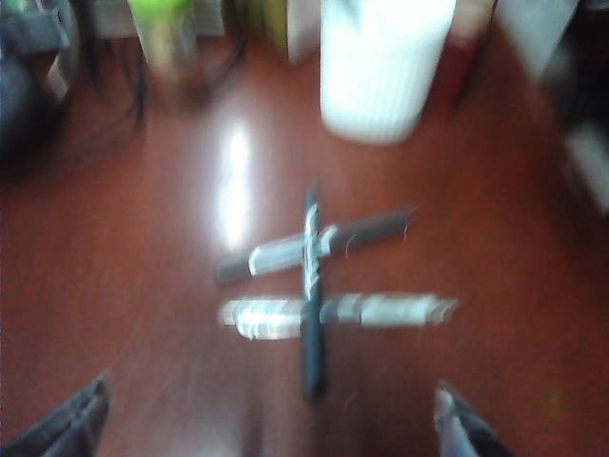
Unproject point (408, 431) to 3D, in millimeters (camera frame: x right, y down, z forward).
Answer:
(53, 110, 237)

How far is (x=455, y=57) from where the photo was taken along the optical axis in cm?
32.0

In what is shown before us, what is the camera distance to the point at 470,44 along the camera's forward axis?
0.309 m

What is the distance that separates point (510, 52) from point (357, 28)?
0.220 meters

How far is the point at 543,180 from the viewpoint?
0.336 m

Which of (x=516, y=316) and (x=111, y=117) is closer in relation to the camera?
(x=516, y=316)

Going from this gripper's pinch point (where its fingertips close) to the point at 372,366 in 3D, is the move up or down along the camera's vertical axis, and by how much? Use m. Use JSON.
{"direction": "down", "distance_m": 0.043}

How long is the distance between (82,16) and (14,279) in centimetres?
25.3

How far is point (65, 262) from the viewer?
287 millimetres

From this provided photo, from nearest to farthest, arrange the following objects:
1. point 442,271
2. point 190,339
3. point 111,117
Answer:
1. point 190,339
2. point 442,271
3. point 111,117

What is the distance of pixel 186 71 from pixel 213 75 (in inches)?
0.94

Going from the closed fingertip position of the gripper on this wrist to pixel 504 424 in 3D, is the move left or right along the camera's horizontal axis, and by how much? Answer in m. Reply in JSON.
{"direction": "right", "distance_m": 0.115}

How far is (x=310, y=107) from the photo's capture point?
14.84 inches

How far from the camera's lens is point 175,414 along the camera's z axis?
0.239 metres

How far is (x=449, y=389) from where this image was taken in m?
0.250

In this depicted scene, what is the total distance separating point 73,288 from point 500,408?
0.268 metres

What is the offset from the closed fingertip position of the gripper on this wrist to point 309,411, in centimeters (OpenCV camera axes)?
(0.8, 6.3, 14.6)

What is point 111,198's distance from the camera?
317 mm

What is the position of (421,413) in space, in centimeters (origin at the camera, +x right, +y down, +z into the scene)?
(6.1, 10.3, 24.2)

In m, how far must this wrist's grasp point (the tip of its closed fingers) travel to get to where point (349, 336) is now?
0.175

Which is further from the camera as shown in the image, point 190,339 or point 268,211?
point 268,211

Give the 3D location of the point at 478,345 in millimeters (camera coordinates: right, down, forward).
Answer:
(101, 70, 264)

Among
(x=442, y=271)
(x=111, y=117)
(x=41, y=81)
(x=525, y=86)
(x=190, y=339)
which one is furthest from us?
(x=525, y=86)

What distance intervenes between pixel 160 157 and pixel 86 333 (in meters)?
0.144

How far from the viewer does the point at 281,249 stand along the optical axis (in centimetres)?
29.2

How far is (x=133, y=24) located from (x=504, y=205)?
37.9 centimetres
